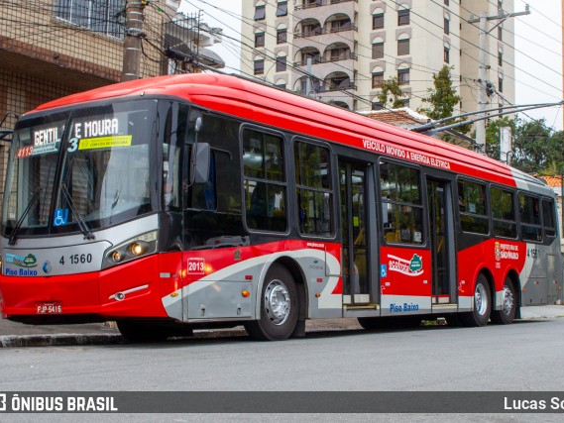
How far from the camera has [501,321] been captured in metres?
19.1

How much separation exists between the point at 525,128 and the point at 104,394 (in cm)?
7072

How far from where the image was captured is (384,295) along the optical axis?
14.3 m

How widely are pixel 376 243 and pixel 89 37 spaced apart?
327 inches

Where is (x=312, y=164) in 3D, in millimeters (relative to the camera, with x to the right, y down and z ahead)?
(441, -669, 12897)

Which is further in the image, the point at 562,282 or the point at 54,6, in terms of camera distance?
the point at 562,282

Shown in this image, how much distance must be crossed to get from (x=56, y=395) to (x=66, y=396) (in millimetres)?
88

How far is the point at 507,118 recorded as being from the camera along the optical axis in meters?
72.8

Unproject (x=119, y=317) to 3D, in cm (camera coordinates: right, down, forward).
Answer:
(-186, 122, 1030)

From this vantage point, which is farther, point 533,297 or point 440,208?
point 533,297

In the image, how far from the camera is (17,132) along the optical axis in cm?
1153

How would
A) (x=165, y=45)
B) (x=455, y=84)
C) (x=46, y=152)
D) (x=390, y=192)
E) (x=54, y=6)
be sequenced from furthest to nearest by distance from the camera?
(x=455, y=84)
(x=165, y=45)
(x=54, y=6)
(x=390, y=192)
(x=46, y=152)

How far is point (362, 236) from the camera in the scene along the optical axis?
14.1 m

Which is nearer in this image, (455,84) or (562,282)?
(562,282)

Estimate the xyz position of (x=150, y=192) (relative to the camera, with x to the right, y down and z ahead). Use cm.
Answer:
(-149, -21, 1016)

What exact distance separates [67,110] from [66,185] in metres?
1.01

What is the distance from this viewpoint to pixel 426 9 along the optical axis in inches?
2750

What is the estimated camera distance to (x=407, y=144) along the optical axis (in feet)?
52.0

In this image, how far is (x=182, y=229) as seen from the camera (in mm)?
10316

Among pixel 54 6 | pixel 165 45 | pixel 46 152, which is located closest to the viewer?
pixel 46 152

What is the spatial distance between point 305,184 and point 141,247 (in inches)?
130

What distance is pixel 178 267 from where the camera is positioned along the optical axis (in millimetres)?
10222

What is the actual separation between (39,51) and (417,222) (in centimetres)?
790
